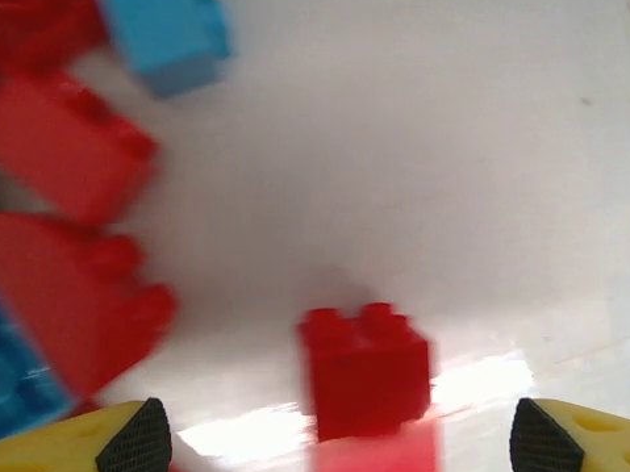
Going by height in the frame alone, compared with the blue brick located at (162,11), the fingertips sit lower.
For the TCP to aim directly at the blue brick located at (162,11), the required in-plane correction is 1.5 inches left and 2.6 inches up.
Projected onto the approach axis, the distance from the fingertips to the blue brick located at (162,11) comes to 2.1 inches.
